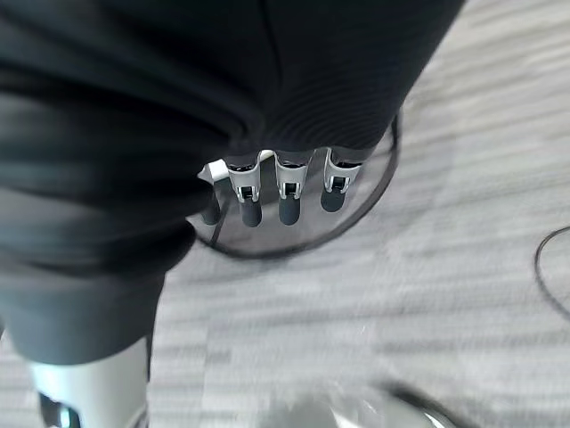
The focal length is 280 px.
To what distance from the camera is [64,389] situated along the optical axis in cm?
6.4

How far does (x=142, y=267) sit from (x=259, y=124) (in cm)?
4.5

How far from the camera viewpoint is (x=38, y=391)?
6.6 cm

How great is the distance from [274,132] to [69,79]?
50 millimetres

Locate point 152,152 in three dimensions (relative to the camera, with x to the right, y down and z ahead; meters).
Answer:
(-0.022, -0.014, 0.052)

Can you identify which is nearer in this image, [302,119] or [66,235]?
[66,235]

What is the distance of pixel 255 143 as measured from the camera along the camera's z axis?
0.084 metres

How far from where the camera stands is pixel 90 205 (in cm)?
4.8

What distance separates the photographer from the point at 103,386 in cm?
6.8

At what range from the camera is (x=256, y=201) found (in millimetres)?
219

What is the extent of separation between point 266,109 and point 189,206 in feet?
0.099

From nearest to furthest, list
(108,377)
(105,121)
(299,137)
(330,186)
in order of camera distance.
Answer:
(105,121)
(108,377)
(299,137)
(330,186)

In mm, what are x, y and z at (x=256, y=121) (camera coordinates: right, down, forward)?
(-4, -27, 71)

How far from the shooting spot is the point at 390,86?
73 millimetres

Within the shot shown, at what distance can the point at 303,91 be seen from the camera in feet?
0.219

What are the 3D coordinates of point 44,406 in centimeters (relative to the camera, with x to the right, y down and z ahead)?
(-5.4, 4.3, 6.7)

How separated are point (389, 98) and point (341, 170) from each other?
7.2cm

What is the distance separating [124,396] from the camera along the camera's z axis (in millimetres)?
75

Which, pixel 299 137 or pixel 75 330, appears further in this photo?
pixel 299 137

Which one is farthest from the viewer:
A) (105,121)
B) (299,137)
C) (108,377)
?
(299,137)

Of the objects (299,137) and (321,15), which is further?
(299,137)

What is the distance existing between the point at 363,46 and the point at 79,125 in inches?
2.15
